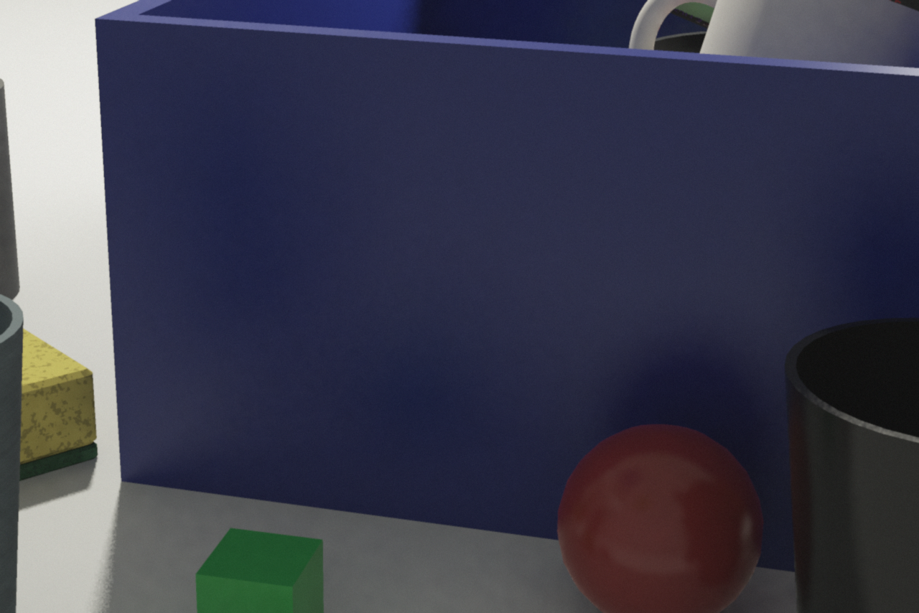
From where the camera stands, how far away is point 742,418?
0.557 m

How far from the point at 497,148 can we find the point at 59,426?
0.202 metres

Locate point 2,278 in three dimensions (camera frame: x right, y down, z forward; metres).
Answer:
(-0.211, -0.013, 0.790)

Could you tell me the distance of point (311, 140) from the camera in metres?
0.562

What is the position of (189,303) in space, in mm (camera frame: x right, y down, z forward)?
(-94, -1, 594)

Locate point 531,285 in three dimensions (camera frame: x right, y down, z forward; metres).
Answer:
(0.024, -0.007, 0.560)

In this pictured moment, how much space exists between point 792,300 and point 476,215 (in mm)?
105

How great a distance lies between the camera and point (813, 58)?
2.033 feet

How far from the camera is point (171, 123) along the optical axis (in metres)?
0.572

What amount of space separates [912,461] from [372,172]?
215 mm

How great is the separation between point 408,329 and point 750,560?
0.139 meters

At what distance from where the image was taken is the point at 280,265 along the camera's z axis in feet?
1.902

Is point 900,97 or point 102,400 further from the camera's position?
point 102,400

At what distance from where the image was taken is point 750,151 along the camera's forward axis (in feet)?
1.729

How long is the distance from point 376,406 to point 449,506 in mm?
43

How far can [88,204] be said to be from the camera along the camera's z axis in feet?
3.093

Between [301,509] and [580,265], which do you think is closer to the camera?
[580,265]

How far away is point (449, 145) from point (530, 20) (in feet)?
1.295

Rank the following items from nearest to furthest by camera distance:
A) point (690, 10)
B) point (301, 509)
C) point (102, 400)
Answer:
point (301, 509)
point (102, 400)
point (690, 10)

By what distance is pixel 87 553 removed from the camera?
57.4 cm

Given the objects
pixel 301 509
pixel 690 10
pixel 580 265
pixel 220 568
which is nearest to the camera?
pixel 220 568

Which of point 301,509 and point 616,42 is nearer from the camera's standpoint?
point 301,509

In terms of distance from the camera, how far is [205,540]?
584 millimetres
